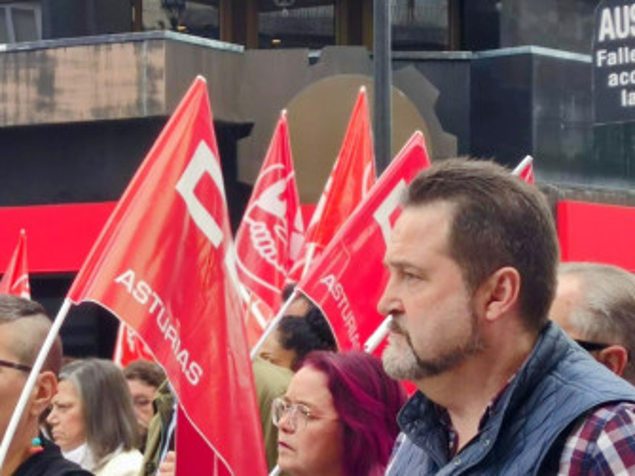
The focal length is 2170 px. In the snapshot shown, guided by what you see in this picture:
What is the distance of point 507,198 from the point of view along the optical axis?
141 inches

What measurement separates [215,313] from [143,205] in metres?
0.34

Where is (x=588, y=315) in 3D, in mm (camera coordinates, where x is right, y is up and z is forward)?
(613, -177, 4972)

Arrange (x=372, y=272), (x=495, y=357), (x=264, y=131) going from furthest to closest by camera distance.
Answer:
(x=264, y=131) > (x=372, y=272) > (x=495, y=357)

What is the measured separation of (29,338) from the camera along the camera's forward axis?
509 centimetres

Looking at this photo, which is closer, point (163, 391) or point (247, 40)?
point (163, 391)

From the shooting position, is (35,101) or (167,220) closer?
(167,220)

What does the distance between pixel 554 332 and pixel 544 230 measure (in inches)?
7.0

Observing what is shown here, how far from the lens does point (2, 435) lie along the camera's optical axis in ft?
16.3

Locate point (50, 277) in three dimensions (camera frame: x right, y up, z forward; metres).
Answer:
(-2.64, -0.39, 21.39)

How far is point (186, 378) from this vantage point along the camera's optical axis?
5347mm

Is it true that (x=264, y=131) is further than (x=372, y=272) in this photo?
Yes

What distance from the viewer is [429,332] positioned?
354cm

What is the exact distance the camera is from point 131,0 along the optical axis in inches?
876

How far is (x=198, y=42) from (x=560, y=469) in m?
17.7

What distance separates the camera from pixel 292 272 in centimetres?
996

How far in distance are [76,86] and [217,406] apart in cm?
1564

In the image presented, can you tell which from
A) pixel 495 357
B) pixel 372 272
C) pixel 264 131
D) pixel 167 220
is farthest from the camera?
pixel 264 131

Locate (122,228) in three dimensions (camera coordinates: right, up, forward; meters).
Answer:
(-0.50, 0.02, 5.55)

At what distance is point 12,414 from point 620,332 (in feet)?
4.59

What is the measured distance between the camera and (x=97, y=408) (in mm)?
8053

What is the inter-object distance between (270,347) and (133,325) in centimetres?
267

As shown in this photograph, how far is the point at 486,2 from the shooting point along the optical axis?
22.3 meters
